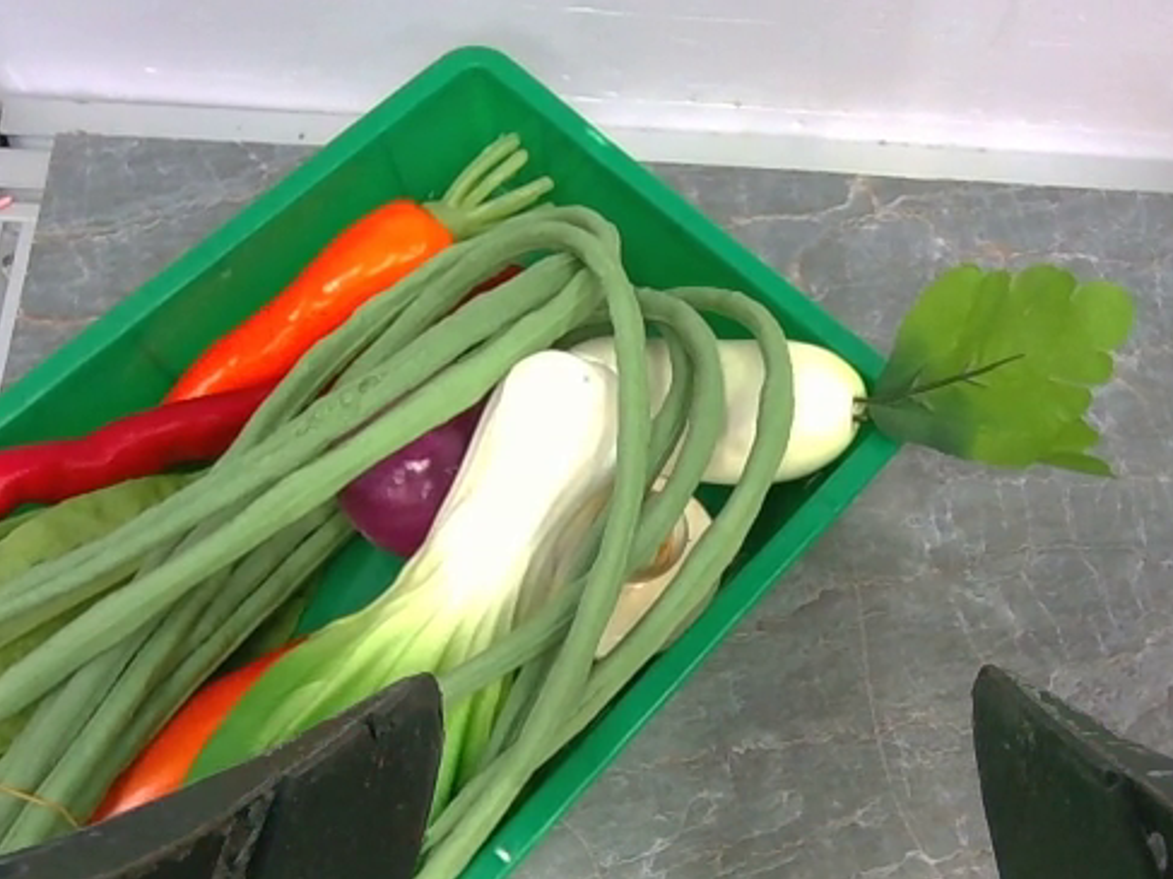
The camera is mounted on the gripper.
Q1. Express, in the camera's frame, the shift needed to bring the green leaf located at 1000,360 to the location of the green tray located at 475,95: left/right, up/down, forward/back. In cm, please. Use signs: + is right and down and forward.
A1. [-19.6, -13.0, +7.9]

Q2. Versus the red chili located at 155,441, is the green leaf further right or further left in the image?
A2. right

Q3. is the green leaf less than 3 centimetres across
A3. no

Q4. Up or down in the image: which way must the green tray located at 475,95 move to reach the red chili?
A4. down

